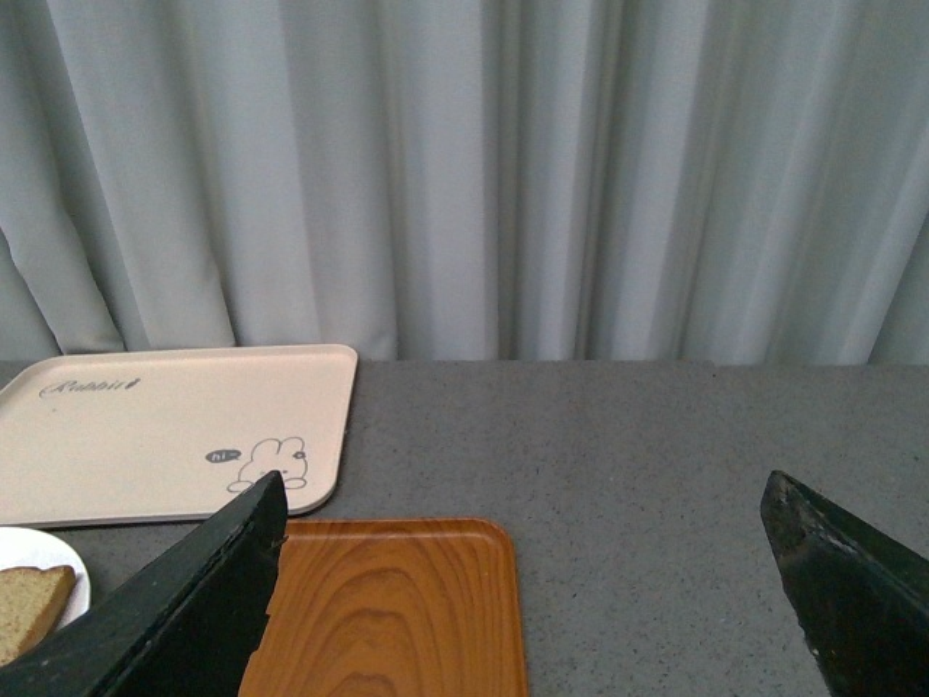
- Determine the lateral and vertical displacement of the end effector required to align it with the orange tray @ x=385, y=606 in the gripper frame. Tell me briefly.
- 6.4cm left and 27.9cm down, then it's aligned.
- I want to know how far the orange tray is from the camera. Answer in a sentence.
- I'd say 39.7cm.
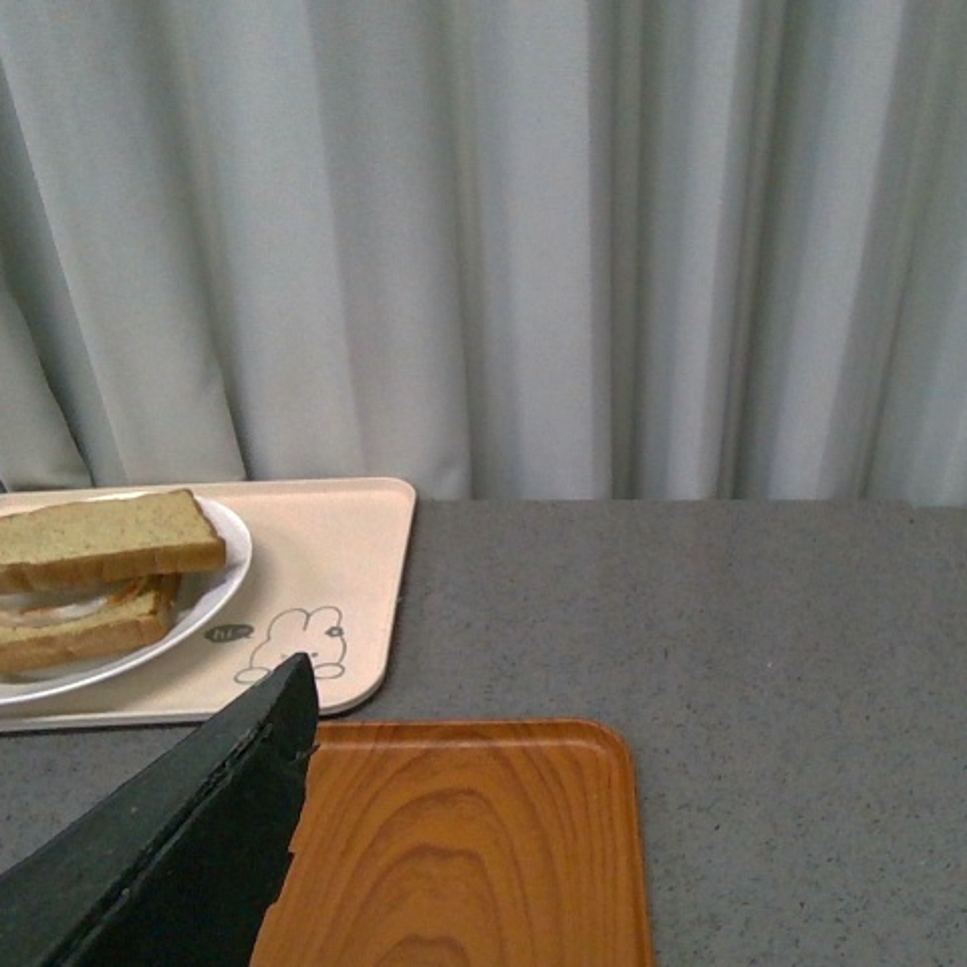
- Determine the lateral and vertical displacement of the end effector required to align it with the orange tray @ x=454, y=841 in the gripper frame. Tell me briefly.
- 6.3cm left and 27.8cm down, then it's aligned.
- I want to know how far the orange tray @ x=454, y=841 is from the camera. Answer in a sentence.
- I'd say 39.6cm.
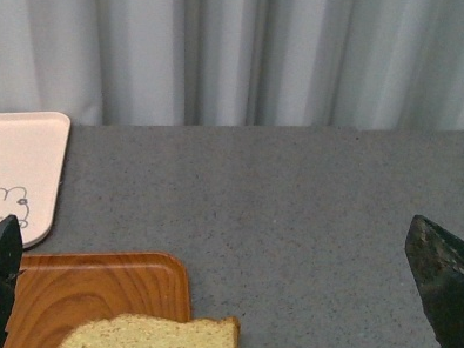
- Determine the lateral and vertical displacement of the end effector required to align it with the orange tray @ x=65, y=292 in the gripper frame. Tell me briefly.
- 10.2cm left and 28.2cm down, then it's aligned.
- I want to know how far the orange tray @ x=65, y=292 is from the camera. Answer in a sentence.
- I'd say 43.1cm.
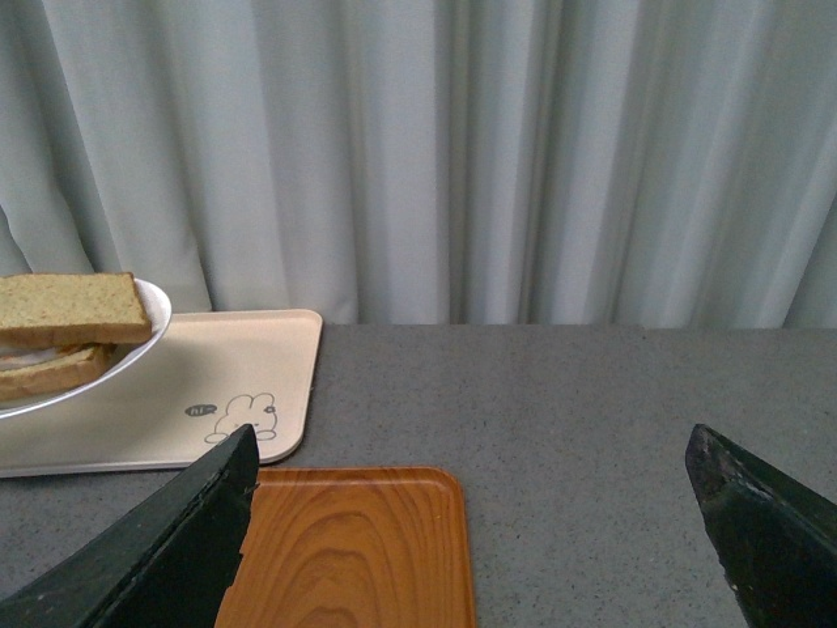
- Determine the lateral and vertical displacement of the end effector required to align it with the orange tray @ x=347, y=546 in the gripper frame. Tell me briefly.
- 6.3cm left and 27.7cm down, then it's aligned.
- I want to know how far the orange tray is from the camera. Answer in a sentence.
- I'd say 39.5cm.
